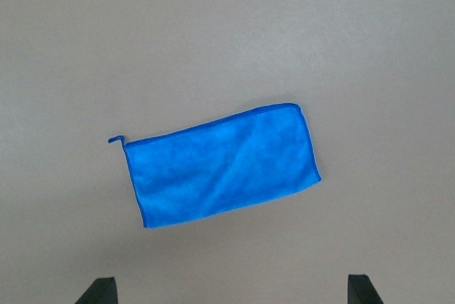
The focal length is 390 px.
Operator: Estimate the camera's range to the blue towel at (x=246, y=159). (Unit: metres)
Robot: Estimated at 0.637 m.
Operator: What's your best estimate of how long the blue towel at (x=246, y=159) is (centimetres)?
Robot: I make the blue towel at (x=246, y=159) about 29.7 cm.
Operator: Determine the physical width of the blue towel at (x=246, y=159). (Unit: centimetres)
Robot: My estimate is 14.6 cm.
